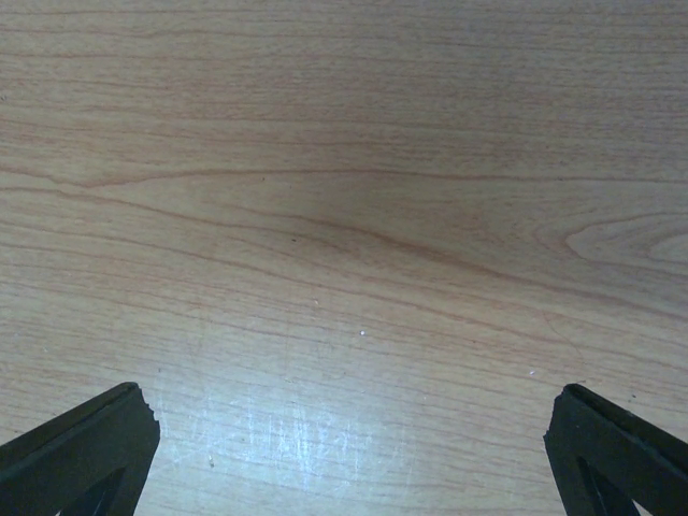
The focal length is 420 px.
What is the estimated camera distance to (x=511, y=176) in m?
0.136

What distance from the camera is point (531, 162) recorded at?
0.442 ft

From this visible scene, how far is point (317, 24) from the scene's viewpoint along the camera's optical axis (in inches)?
5.38

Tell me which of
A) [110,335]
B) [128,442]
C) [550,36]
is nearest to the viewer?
[128,442]

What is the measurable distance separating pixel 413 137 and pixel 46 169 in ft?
0.430

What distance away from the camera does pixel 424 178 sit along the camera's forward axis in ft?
0.455

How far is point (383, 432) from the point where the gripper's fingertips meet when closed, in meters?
0.062

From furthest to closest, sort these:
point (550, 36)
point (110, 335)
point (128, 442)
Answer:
point (110, 335) > point (550, 36) > point (128, 442)

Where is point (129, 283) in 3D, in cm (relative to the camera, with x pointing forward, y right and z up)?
(15.2, -7.8, -0.9)

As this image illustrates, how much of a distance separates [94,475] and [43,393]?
11.3 centimetres

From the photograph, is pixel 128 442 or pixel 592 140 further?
pixel 592 140

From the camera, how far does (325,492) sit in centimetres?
15.4

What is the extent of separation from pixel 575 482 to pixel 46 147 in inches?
7.36

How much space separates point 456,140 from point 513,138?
0.018 meters

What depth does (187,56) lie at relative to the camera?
0.465 feet

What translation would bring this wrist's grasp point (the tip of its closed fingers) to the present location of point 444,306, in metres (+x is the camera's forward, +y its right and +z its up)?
(0.047, 0.033, 0.017)

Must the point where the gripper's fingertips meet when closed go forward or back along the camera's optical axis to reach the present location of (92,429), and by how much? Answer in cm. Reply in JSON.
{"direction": "back", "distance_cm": 2.3}

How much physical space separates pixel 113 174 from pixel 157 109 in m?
0.028

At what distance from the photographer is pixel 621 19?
0.128 m

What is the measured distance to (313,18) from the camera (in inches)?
5.38

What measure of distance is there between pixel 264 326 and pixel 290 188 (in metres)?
0.049

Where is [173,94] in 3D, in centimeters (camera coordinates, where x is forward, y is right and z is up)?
(14.4, -5.9, 5.6)

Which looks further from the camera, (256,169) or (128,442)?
(256,169)

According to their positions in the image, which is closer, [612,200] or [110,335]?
[612,200]

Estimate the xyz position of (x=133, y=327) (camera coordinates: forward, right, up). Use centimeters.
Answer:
(15.4, -7.8, -2.6)

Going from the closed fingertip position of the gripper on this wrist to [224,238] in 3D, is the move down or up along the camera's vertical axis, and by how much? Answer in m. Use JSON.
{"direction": "up", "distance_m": 0.041}

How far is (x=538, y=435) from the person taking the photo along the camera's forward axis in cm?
14.4
